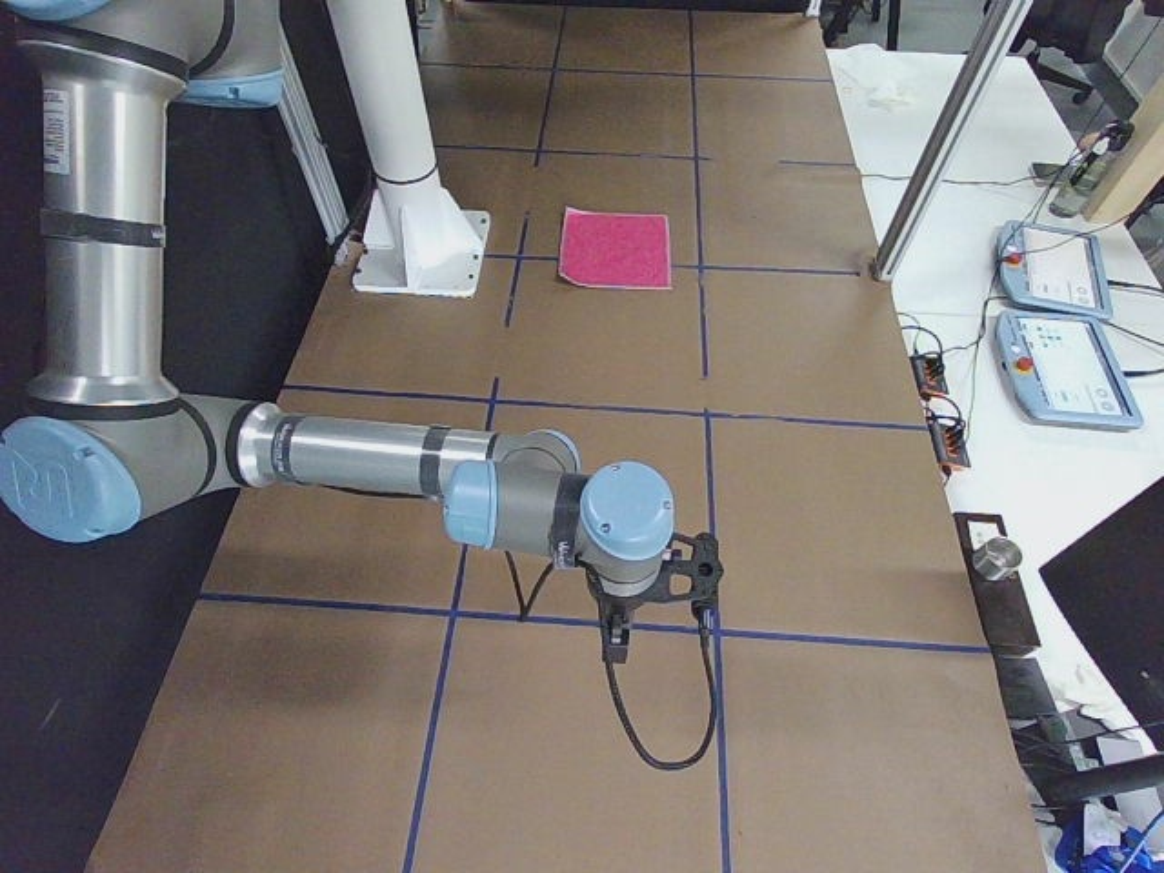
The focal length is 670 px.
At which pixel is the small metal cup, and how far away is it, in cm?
(993, 559), 107.9 cm
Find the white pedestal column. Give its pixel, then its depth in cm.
(381, 62), 108.4 cm
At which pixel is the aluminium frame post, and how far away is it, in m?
(995, 31), 1.023 m
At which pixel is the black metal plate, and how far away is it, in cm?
(1004, 610), 106.3 cm
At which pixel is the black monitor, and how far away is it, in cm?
(1106, 590), 89.4 cm
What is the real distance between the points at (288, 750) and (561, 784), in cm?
37.4
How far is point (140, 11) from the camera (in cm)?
52.1
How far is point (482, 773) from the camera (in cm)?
89.8
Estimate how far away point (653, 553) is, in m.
0.56
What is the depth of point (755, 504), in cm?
112.9
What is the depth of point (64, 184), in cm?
54.3
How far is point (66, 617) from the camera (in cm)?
88.8
